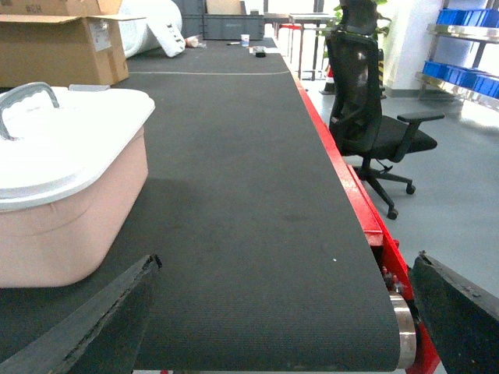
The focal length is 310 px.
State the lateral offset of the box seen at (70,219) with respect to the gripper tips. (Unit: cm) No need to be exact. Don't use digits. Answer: Left by twenty centimetres.
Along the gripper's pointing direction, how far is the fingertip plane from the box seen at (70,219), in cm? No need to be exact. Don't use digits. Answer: Eighteen centimetres.
